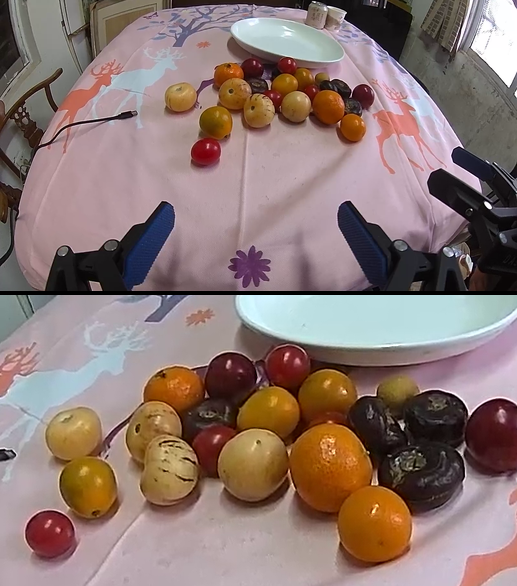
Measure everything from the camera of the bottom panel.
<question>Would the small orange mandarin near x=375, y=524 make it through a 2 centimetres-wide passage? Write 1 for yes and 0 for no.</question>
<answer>0</answer>
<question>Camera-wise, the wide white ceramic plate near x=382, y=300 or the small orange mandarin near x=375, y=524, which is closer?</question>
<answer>the small orange mandarin</answer>
